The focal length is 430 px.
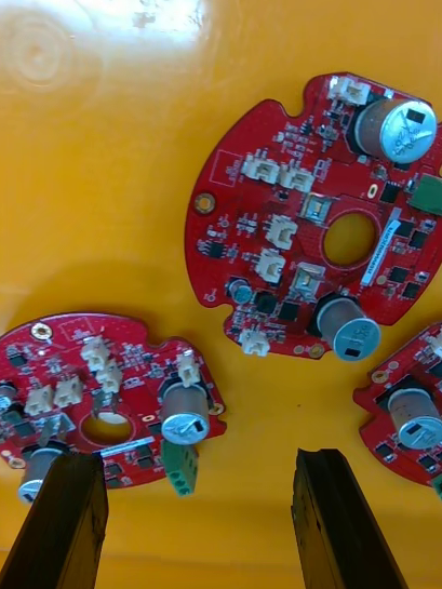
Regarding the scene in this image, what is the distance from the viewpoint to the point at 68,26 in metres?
0.11

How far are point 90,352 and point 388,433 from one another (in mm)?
120

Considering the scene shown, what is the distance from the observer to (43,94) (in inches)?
4.68

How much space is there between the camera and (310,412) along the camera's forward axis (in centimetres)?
17.3

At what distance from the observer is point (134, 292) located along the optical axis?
14.7cm

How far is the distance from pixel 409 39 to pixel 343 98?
30 mm

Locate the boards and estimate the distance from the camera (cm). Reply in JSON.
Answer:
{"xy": [320, 216], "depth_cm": 13.2}

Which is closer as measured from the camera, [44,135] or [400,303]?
[44,135]

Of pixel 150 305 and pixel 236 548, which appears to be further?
pixel 236 548

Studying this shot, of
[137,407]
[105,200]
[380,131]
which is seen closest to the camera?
[380,131]

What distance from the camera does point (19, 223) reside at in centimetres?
13.4

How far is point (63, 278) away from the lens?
14.3 cm

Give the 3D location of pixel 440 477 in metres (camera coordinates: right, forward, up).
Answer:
(0.090, 0.182, -0.075)

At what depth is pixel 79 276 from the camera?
14.3cm

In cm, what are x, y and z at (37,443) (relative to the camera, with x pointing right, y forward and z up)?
(-7.0, 16.3, -5.7)

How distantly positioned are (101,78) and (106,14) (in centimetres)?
1.7

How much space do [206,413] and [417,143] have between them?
104mm

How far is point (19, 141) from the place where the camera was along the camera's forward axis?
12.4 cm
